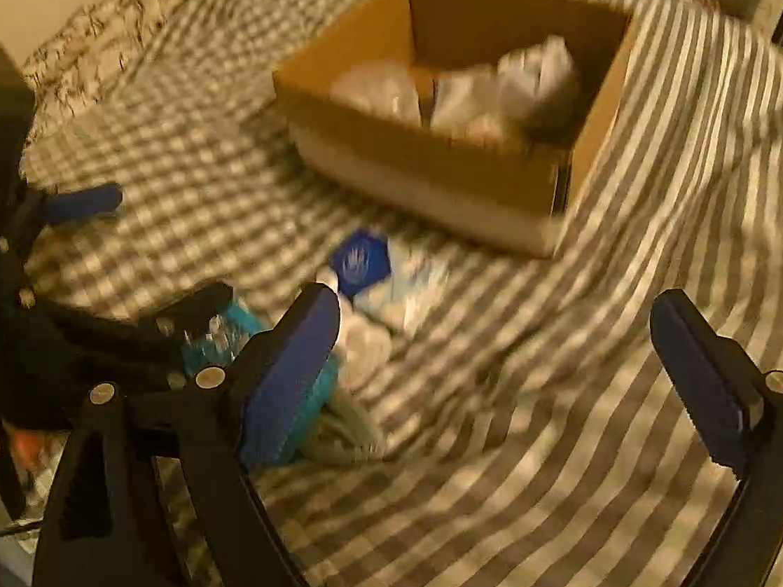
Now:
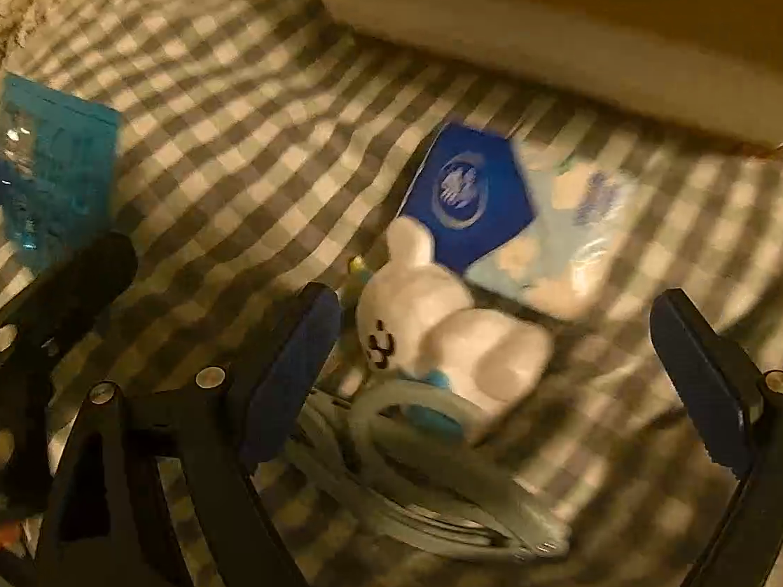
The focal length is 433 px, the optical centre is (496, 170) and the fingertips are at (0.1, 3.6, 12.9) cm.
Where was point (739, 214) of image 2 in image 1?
[514, 289]
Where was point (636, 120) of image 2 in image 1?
[462, 238]
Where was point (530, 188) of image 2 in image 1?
[391, 264]
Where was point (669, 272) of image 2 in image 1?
[465, 318]
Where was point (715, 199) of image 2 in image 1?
[501, 281]
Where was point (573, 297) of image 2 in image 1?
[403, 319]
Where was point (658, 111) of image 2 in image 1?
[472, 233]
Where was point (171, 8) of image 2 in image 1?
[205, 130]
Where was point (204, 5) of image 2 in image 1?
[225, 133]
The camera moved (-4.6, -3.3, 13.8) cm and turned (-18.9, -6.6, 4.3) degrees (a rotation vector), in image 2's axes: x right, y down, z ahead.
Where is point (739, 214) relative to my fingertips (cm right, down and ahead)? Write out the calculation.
Same point in image 1: (514, 289)
Lens distortion: too large to triangulate
Depth by eye ≈ 14.5 cm
Right of the camera ≈ 9.2 cm
Down from the camera ≈ 1.7 cm
From the fingertips = (right, down, depth) − fingertips = (9.2, 1.7, 14.5) − (0.1, 3.6, 12.9) = (9.1, -1.9, 1.6) cm
Between the fingers? no
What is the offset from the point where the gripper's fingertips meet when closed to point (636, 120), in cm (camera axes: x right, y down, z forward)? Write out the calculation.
Same point in image 1: (462, 238)
Lens distortion: small
Without the rotation = (462, 238) rotated by (18.9, 6.6, -4.3) degrees = (512, 94)
Disparity in x = 512 − 636 = -124 px
Pixels from centre = 512 − 496 = 16 px
Depth = (focal length × move right − pixels from centre × move ahead) / disparity = (433 × (-4.6) − 16 × 13.8) / (-124) = (-1991.8 − 220.8) / (-124) = -2212.6 / (-124) = 17.8 cm
Right of the camera ≈ 6.0 cm
Down from the camera ≈ -2.2 cm
From the fingertips = (right, down, depth) − fingertips = (6.0, -2.2, 17.8) − (0.1, 3.6, 12.9) = (5.9, -5.8, 4.9) cm
Between the fingers? no
